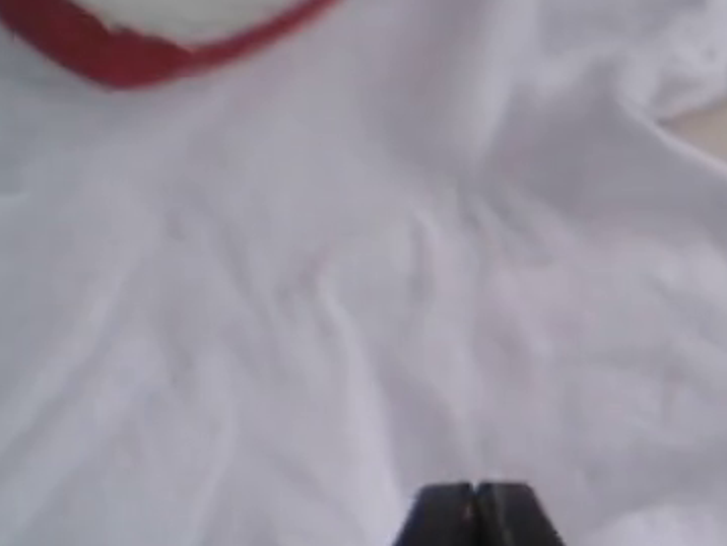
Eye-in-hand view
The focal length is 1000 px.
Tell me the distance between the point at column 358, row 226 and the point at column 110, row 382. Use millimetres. 61 mm.
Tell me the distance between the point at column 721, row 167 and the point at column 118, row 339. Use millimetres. 144 mm.
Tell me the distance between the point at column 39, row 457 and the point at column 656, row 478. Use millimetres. 137 mm.
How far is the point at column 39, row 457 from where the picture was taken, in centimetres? 20.9 cm.
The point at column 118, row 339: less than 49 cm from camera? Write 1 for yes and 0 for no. 1
